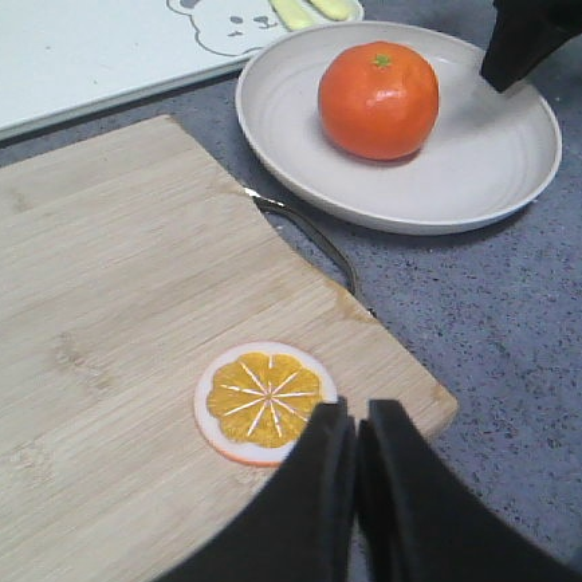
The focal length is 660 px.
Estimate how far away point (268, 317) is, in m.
0.30
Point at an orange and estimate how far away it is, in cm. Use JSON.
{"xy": [378, 98], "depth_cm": 36.6}
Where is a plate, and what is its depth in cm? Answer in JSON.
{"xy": [490, 166], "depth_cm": 41.8}
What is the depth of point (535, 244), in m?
0.38
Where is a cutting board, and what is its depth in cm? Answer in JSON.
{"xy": [74, 349], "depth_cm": 27.7}
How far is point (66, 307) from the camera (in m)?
0.29
